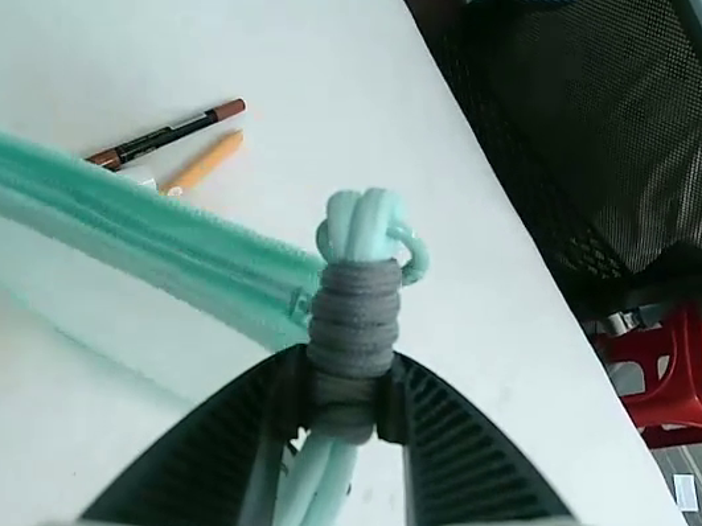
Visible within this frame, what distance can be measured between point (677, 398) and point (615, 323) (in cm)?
60.3

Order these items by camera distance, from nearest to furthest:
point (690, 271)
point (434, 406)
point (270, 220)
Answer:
point (434, 406) < point (270, 220) < point (690, 271)

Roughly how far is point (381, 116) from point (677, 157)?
1.285ft

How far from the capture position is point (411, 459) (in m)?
0.099

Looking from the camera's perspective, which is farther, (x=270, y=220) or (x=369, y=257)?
(x=270, y=220)

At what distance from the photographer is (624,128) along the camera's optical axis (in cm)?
71.4

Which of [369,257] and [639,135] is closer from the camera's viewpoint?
[369,257]

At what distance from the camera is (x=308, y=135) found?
45.0 cm

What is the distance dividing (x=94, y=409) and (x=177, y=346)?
0.180 ft

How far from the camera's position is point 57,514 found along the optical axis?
0.972 ft

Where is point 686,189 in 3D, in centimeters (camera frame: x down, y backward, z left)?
(-8.5, -68.8, -39.0)

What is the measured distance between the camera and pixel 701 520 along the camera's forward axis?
68.42 inches

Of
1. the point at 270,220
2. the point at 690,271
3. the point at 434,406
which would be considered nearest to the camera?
the point at 434,406

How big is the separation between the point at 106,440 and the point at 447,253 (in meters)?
0.288

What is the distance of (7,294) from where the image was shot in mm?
315

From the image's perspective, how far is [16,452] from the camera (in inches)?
11.64

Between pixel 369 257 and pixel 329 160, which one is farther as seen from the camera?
pixel 329 160

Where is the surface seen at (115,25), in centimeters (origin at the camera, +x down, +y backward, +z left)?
(-15.5, -39.5, 15.3)

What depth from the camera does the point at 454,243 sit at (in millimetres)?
496

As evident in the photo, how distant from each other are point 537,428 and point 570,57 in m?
0.462

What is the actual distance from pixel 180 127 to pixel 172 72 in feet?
0.156

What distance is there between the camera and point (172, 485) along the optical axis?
0.294 ft

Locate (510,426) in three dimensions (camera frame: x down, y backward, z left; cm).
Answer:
(12.9, -46.8, -12.6)
